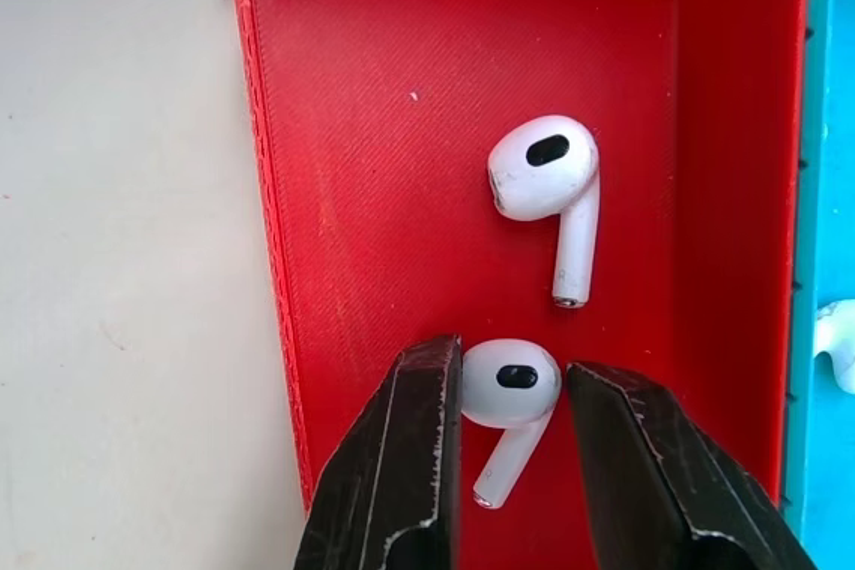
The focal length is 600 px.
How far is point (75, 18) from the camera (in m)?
0.090
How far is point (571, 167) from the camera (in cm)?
9.0
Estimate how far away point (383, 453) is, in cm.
6.6
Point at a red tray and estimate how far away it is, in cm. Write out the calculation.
Location: (385, 81)
Edges: (269, 239), (791, 239)
Apparent span = 791 - 269 = 522 px
Real span ≈ 7.9 cm
Depth = focal length · real span / apparent span = 600 · 7.9 / 522 = 9.1 cm
